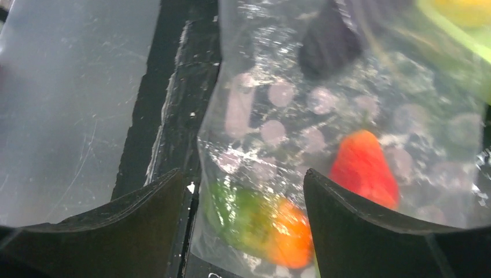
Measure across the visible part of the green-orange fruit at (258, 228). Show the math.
Physical size ≈ 6.9 cm
Edges: (252, 255), (268, 192)
Size in pixels = √((268 − 252)² + (255 − 192)²) = 65 px
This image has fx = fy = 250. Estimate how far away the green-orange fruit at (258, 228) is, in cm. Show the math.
Depth = focal length × physical size ÷ size in pixels = 250 × 6.9 ÷ 65 = 26.5 cm
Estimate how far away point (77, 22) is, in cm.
45.2
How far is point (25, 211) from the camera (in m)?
0.375
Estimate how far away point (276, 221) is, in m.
0.266
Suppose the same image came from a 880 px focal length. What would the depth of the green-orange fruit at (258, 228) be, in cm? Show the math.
Depth = focal length × physical size ÷ size in pixels = 880 × 6.9 ÷ 65 = 93.4 cm
